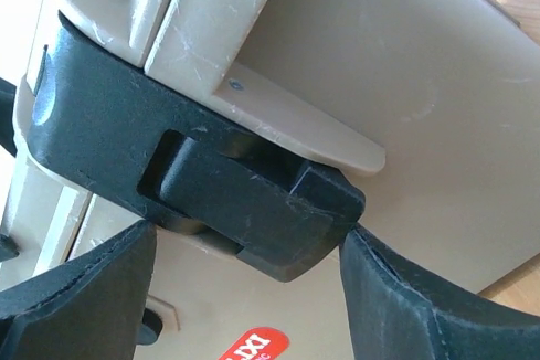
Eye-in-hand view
[request] Give me the range from the camera to the black latch located at (110, 129).
[reply] 12.0 centimeters.
[request] Work out how long the black latch located at (110, 129) is.
[reply] 10.0 centimeters.
[request] Range to the red label?
[reply] 22.1 centimeters.
